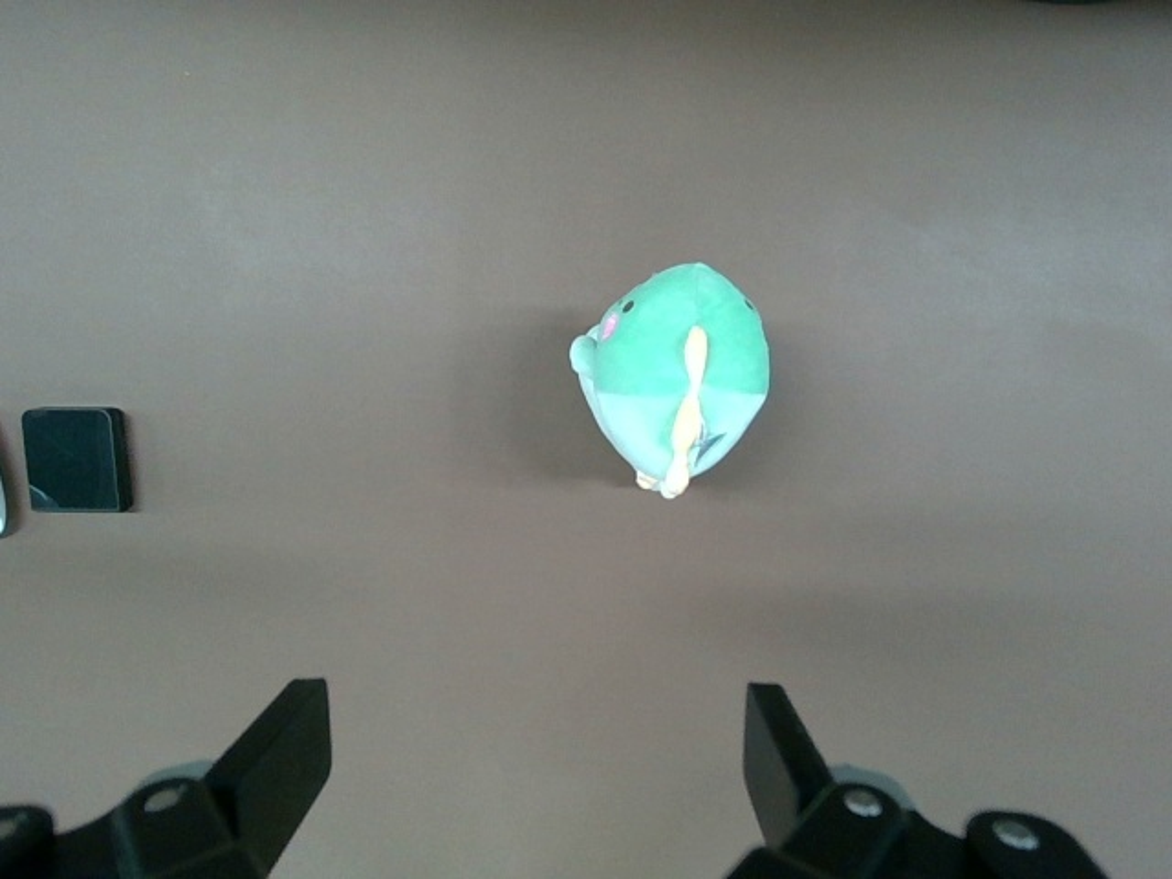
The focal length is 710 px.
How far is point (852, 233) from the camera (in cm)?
54.7
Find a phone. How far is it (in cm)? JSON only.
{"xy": [75, 458], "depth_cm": 56.2}
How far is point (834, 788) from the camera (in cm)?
10.9
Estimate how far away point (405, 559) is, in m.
0.59
